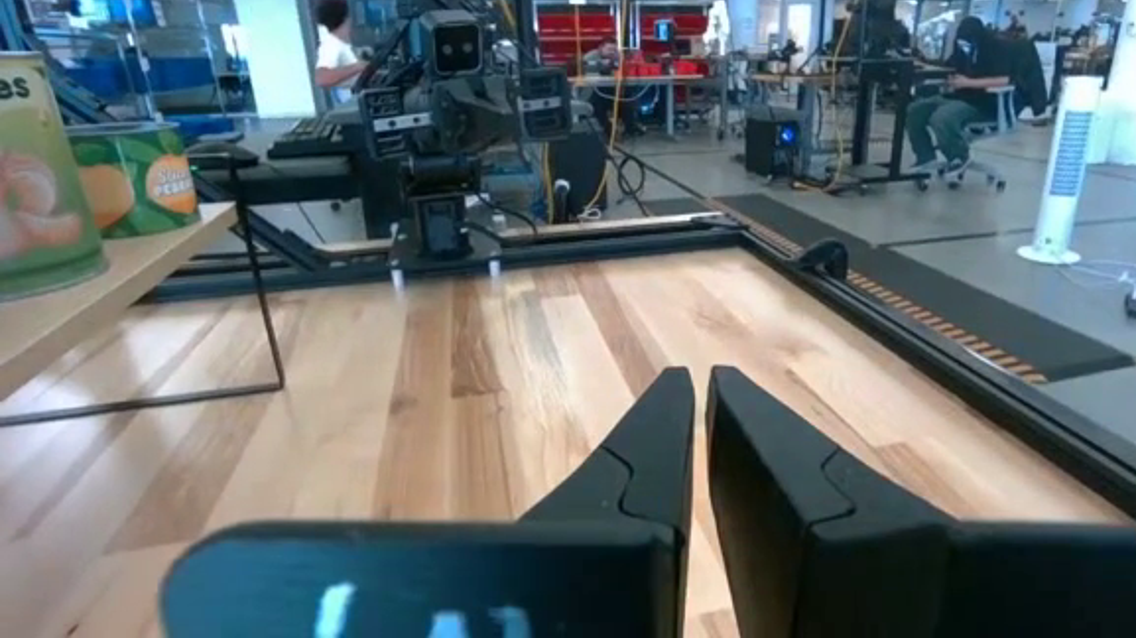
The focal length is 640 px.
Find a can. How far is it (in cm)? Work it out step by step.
Pixel: (128, 154)
Edge pixels: (122, 124), (149, 233)
Span in pixels = sqrt((149 - 122)**2 + (233 - 124)**2) = 112 px
Actual span ~ 6.2 cm
Distance = focal length * actual span / span in pixels = 640 * 6.2 / 112 = 35.4 cm
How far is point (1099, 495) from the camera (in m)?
0.362
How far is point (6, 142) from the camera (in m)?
0.263
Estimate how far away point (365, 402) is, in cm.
47.9
